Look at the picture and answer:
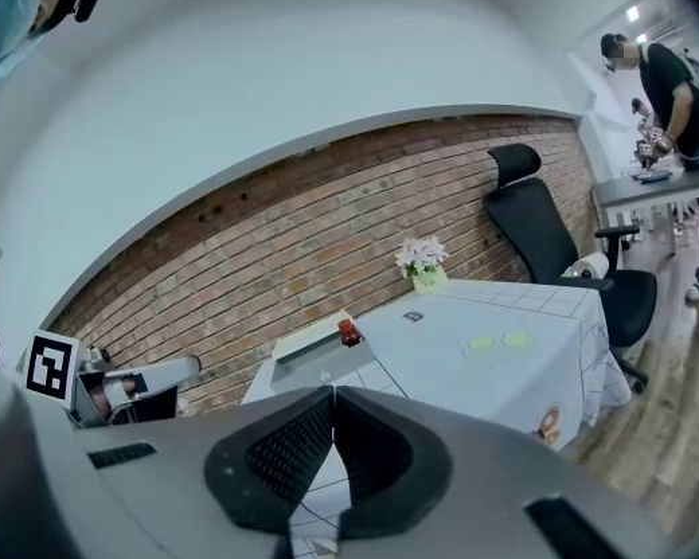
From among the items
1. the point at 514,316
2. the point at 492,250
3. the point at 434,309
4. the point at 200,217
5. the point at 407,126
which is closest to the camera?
the point at 514,316

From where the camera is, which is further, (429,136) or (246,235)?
(429,136)

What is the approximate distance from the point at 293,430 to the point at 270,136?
0.803 metres

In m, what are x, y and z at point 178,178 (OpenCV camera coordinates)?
(-0.592, -0.369, 0.537)

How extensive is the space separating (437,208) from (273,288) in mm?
773

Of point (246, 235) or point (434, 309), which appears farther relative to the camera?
point (246, 235)

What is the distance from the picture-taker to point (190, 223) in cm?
67.6

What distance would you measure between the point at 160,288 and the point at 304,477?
973 mm

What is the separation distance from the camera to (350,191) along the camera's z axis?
2.580 feet

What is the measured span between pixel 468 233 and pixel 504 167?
0.346 meters

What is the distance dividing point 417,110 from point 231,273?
1.007 metres

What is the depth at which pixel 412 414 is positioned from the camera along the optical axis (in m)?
0.074

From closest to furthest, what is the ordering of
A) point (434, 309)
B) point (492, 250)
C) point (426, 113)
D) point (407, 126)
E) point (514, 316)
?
1. point (514, 316)
2. point (434, 309)
3. point (426, 113)
4. point (407, 126)
5. point (492, 250)

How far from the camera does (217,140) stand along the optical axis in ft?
1.827

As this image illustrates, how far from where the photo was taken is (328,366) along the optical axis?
417mm

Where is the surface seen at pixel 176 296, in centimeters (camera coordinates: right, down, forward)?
(-71.0, 6.2, 67.1)

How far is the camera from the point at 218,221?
69.8cm

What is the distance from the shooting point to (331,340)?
557mm

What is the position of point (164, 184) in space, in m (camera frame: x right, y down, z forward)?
(-0.649, -0.352, 0.527)

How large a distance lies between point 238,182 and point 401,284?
78.1 cm

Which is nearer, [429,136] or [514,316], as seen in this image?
[514,316]

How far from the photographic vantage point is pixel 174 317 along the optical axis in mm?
669

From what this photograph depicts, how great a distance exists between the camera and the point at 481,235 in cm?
90.2
